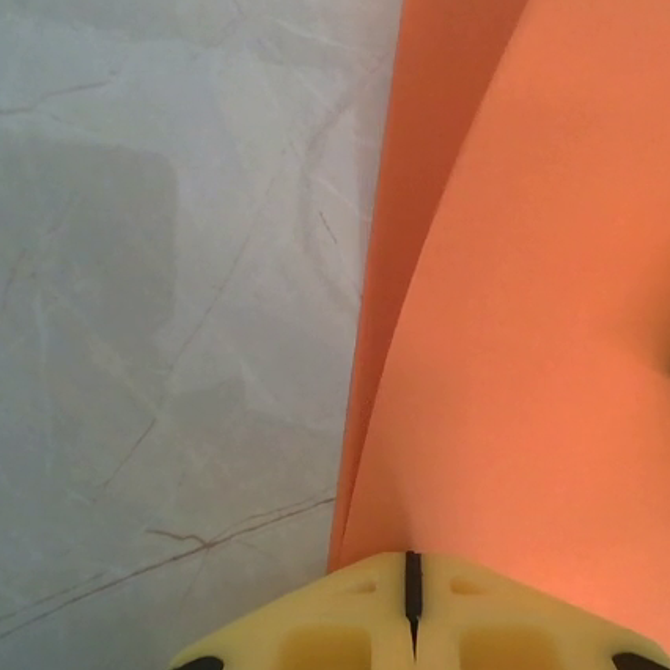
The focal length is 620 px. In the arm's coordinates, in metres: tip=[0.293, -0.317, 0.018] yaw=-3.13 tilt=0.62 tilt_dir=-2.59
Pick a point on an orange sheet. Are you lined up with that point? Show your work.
Orange sheet: at (667, 143)
Where the gripper would land if lowered straight down: (410, 584)
Gap right in the image ~ 0.049 m
Gap up in the image ~ 0.068 m
Image right, in the arm's axes = (cos(yaw), sin(yaw)) = (cos(-3.13), sin(-3.13)) = (-1.000, -0.012)
Image up, in the arm's axes = (-sin(yaw), cos(yaw)) = (0.012, -1.000)
Move = gap right * image right + gap up * image up = 0.049 * (-1.000, -0.012) + 0.068 * (0.012, -1.000) = (-0.048, -0.069) m
New position = tip + move = (0.293, -0.317) + (-0.048, -0.069) = (0.245, -0.386) m
Distance to move = sqrt((-0.048)**2 + (-0.069)**2) = 0.084 m
Lined up (within 0.02 m)? 0.084 >= 0.02, so no
